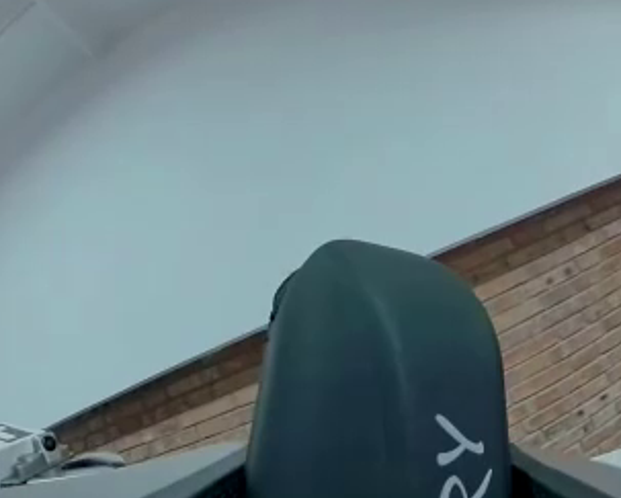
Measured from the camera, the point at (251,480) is 7.4 centimeters away.
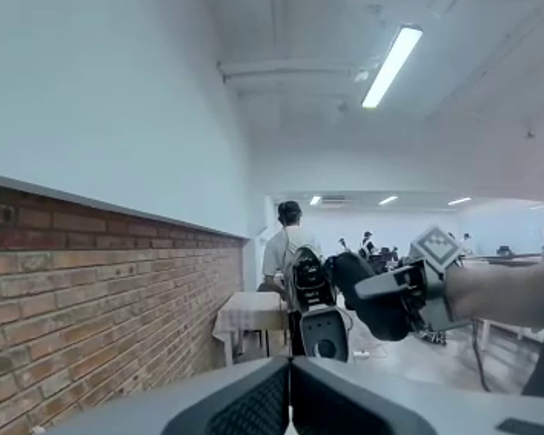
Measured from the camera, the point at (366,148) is 344.6 centimeters away.
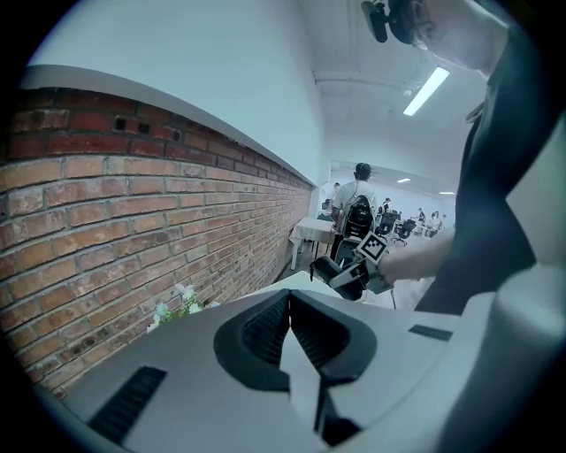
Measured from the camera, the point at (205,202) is 53.2 centimeters away.
